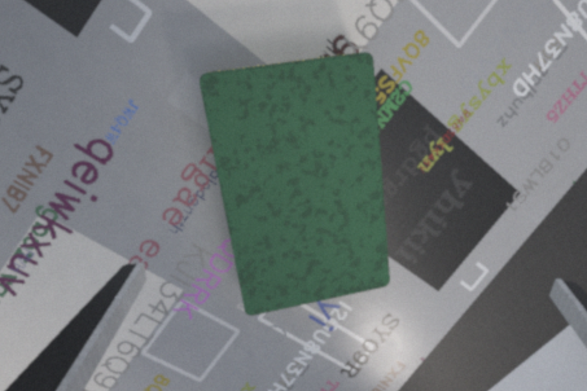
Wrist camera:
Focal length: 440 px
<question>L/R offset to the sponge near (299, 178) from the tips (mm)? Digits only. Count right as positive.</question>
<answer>-16</answer>
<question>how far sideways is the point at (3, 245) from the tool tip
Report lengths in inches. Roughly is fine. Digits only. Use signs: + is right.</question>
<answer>-6</answer>
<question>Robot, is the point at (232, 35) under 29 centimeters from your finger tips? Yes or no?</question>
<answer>Yes.</answer>
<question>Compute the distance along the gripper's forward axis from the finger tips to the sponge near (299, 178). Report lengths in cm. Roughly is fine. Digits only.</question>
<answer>9</answer>
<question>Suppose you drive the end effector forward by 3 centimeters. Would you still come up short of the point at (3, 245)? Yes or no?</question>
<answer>Yes.</answer>
